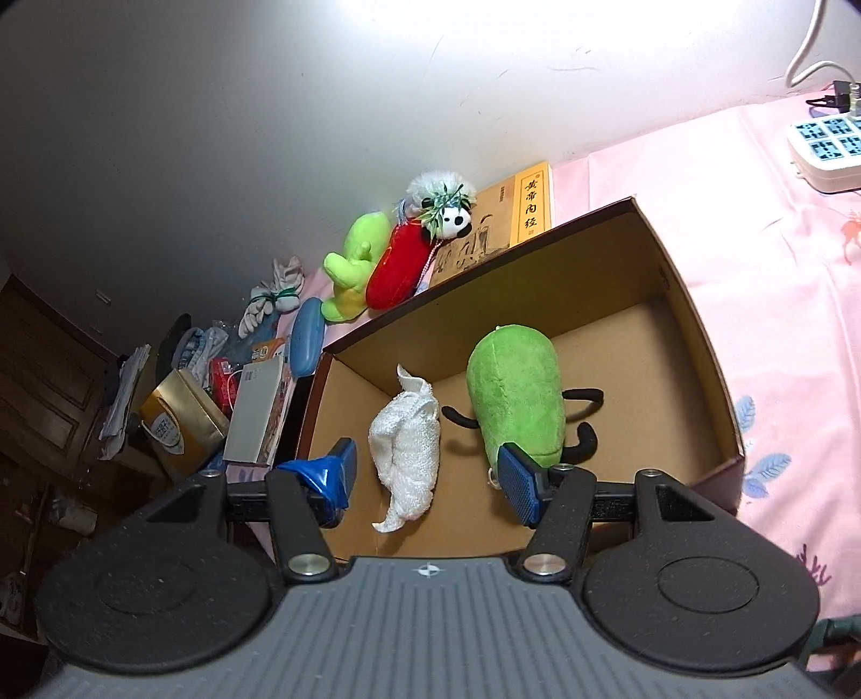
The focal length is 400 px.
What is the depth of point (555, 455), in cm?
26.8
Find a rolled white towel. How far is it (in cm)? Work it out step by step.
Pixel: (407, 457)
Endpoints: (369, 450), (439, 446)
Apparent size = √((439 − 369)² + (450 − 446)²) = 70 px
True size ≈ 6.5 cm
Distance = focal length × true size ÷ apparent size = 400 × 6.5 ÷ 70 = 37.1 cm
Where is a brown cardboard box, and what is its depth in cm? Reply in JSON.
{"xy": [716, 377], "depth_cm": 16.1}
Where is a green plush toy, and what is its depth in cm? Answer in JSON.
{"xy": [517, 398], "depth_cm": 28.6}
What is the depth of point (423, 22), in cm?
38.5
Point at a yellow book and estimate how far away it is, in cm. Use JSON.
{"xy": [533, 207], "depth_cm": 48.6}
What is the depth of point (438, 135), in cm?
53.4
